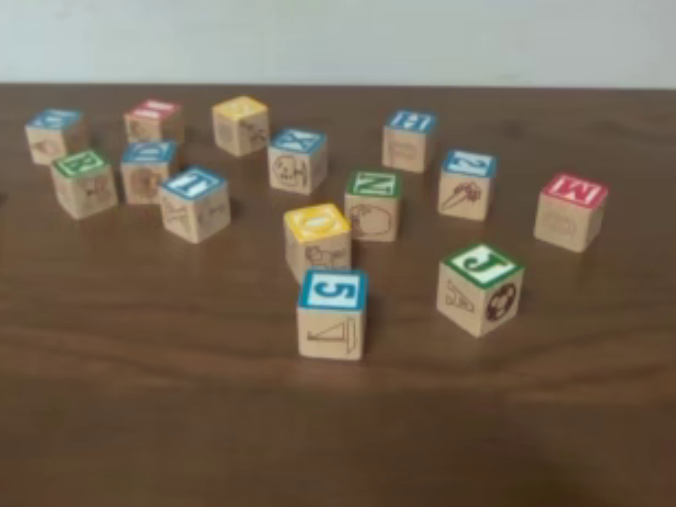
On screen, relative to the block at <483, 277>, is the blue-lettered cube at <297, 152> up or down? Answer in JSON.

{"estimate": "up"}

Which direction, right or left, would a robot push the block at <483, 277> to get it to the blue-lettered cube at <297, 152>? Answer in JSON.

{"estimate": "left"}

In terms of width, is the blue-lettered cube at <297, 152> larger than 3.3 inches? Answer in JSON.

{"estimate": false}

